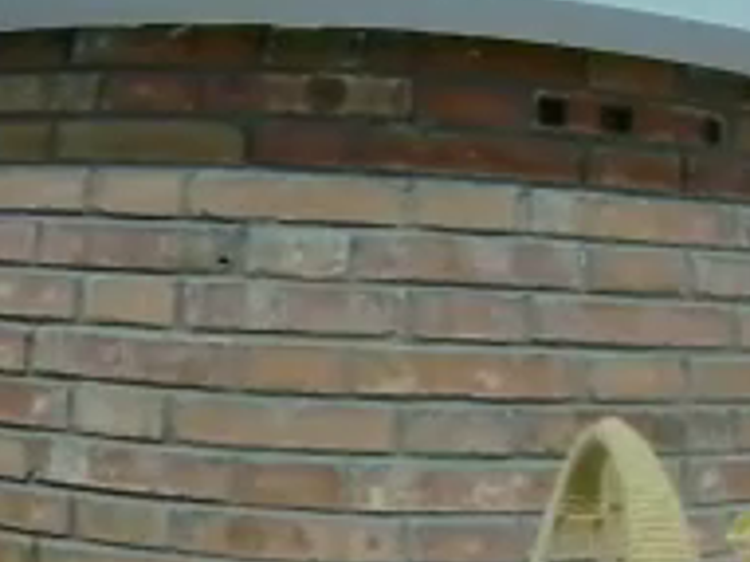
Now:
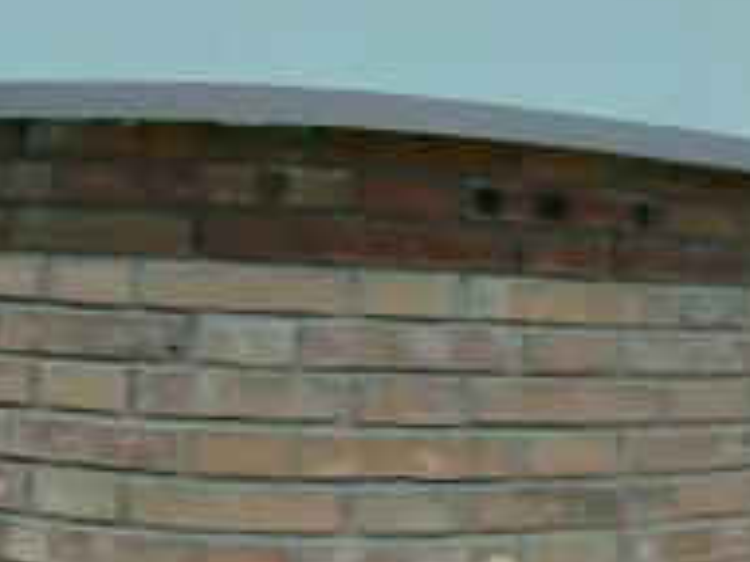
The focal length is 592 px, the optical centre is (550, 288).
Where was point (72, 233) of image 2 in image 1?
[119, 144]
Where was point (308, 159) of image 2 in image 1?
[364, 65]
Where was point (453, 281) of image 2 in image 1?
[515, 193]
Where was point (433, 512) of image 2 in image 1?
[492, 433]
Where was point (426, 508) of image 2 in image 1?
[483, 428]
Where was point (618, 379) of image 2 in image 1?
[685, 300]
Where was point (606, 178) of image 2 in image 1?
[674, 92]
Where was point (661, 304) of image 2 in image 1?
[731, 224]
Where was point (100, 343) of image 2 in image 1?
[146, 255]
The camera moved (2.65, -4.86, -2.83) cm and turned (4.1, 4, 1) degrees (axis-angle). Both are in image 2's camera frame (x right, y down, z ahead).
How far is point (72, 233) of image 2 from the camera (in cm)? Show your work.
Match in image 1: (119, 144)
Lens distortion: too large to triangulate
Estimated depth ≈ 55.9 cm
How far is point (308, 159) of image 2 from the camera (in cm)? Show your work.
Match in image 1: (364, 65)
Lens distortion: too large to triangulate
Estimated depth ≈ 64.0 cm
